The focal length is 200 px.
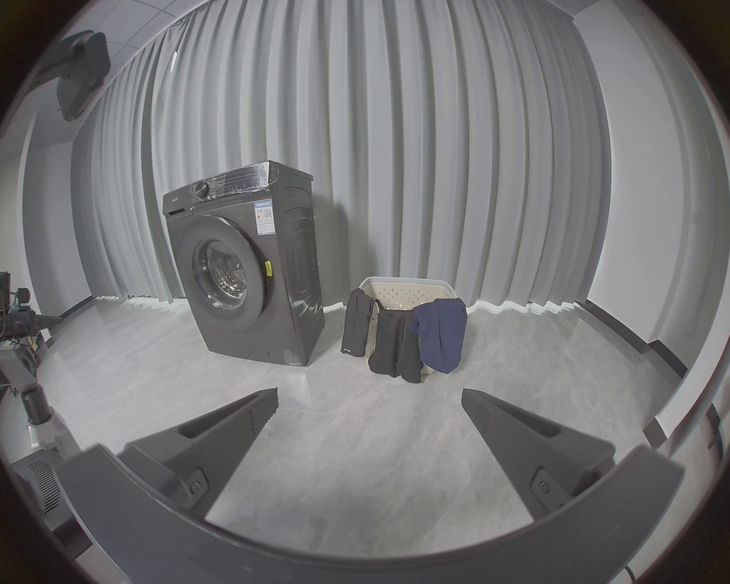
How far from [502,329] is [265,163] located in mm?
1445

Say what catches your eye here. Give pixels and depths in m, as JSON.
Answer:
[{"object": "laundry basket", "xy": [410, 293], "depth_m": 0.919}]

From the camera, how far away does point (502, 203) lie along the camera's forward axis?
1014 mm

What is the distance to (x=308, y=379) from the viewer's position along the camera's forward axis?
80.0cm

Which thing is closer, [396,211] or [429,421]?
[429,421]

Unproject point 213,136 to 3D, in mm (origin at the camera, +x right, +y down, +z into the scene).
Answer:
(-1006, -1035, 894)

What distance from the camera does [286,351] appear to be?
0.817 meters

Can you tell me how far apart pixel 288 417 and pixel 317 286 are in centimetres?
64.1

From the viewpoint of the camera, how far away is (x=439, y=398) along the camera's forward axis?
689 mm

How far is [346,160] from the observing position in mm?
932

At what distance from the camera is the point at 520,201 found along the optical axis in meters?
0.948

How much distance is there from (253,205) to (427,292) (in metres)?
0.793

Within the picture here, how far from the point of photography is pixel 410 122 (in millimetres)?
872

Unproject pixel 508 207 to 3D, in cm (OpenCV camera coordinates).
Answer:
(88.8, -52.4, 100.4)

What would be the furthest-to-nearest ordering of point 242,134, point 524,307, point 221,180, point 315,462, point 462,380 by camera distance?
1. point 524,307
2. point 242,134
3. point 462,380
4. point 221,180
5. point 315,462

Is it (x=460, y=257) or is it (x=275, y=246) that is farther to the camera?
(x=460, y=257)

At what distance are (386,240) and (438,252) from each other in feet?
1.098

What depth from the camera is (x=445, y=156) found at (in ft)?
3.062
